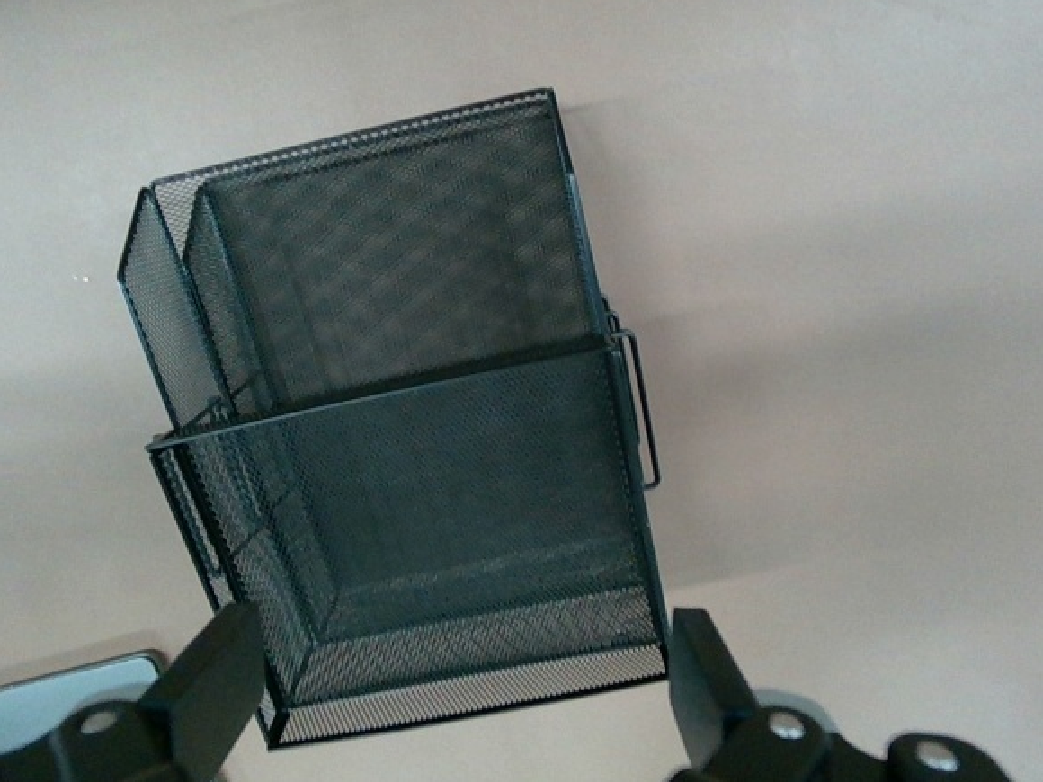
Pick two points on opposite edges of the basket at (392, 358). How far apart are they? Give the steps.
Actual size: about 36.9 cm
Edges: (341, 137), (453, 716)
Size in the image = sqrt((453 - 341)^2 + (716 - 137)^2) = 590 px
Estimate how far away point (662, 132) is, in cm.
46.3
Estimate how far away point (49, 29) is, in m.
0.449
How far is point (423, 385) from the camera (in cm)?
35.1
